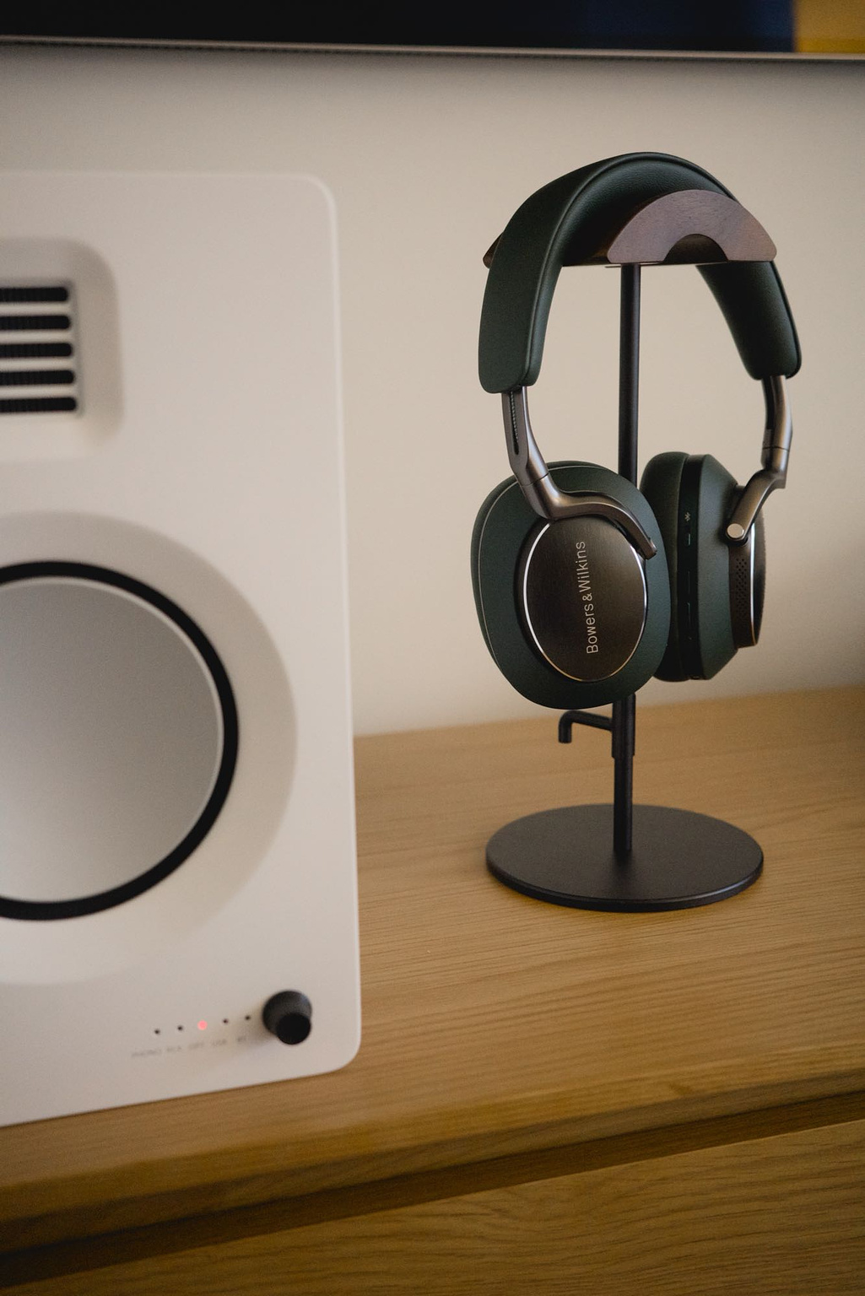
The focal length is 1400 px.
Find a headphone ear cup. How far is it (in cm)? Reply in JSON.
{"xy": [504, 594], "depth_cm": 51.5}
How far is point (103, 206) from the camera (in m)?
0.390
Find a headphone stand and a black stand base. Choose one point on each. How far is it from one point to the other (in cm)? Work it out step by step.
Headphone stand: at (621, 828), depth ≈ 57.9 cm
Black stand base: at (635, 880), depth ≈ 55.6 cm
Gap in the image plane ≈ 1.8 cm
Depth gap = 57.9 − 55.6 = 2.3 cm
Straight-line distance = √(gap in the image plane² + depth gap²) = √(1.8² + 2.3²) = 2.9 cm
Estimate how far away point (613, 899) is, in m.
0.539
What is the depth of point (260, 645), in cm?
42.2
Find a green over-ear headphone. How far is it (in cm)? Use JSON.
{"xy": [589, 522], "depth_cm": 50.5}
